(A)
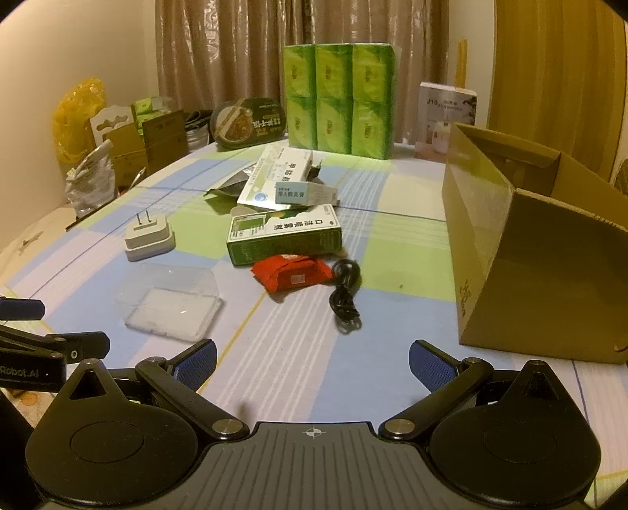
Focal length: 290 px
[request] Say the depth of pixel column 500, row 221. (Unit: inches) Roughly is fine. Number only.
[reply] 6
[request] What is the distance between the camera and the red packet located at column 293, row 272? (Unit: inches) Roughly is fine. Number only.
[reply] 10
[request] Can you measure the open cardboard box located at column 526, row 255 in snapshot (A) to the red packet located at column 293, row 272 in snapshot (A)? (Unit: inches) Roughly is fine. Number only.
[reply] 7
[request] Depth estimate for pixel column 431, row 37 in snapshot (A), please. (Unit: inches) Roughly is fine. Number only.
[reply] 41
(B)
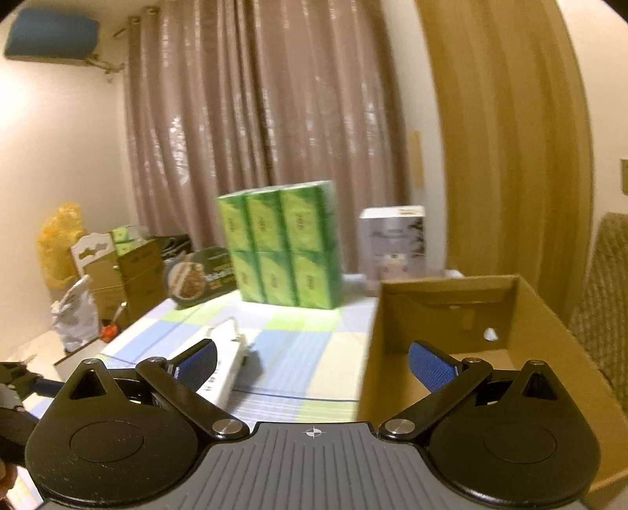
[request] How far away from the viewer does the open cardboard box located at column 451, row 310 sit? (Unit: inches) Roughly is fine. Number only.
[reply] 15
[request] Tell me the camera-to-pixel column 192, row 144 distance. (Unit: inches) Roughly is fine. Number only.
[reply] 62
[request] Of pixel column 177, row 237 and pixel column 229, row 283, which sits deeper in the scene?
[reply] pixel column 177, row 237
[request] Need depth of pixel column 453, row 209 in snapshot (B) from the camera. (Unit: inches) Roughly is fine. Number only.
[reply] 26
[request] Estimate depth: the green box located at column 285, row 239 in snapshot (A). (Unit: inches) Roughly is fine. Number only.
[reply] 11
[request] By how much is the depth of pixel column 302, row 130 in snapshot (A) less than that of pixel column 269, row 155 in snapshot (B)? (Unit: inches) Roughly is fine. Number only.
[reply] 34
